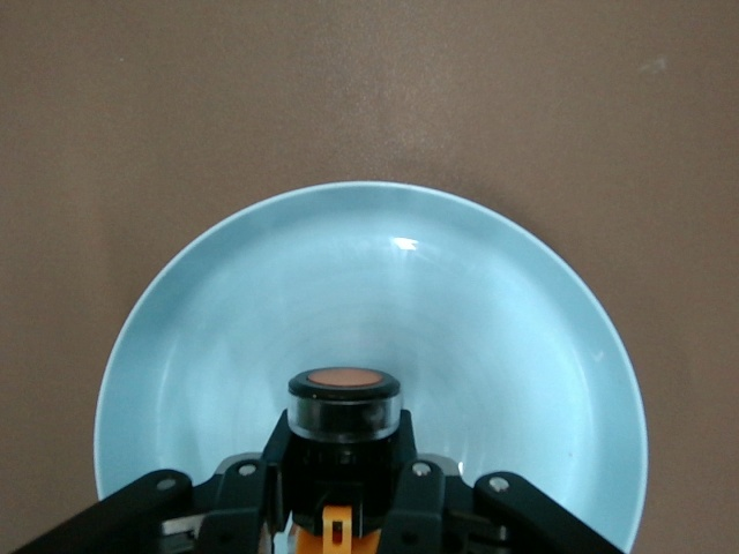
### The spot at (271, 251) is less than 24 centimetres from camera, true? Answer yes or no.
yes

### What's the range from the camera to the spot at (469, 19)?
about 16.0 centimetres

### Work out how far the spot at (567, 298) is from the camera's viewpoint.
about 15.1 centimetres

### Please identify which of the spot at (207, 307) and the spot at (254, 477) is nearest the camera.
the spot at (254, 477)

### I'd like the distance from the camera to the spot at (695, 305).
about 16.3 centimetres

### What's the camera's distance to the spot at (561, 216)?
about 16.3 centimetres

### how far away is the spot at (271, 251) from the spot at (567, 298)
about 10.3 centimetres

